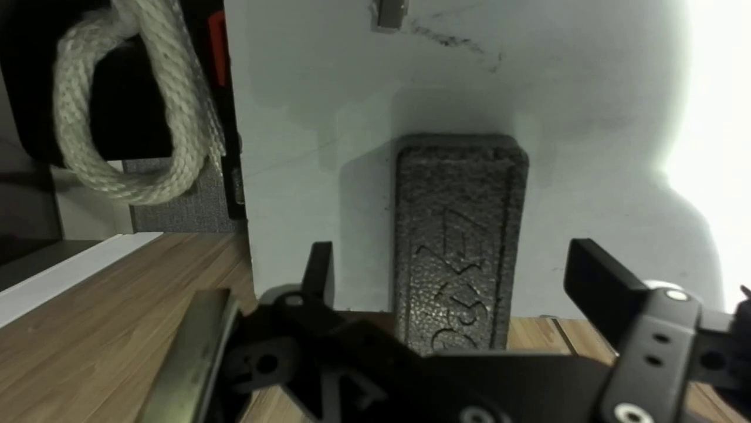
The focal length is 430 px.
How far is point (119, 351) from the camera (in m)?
0.656
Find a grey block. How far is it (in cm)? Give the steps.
Position in the image: (460, 171)
Edges: (395, 244), (517, 245)
Size in the image = sqrt((517 - 395)^2 + (245 - 244)^2) = 122 px
True size ≈ 4.9 cm
Depth = focal length * true size / size in the image = 430 * 4.9 / 122 = 17.3 cm
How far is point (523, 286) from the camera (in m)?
0.205
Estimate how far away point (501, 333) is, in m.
0.185
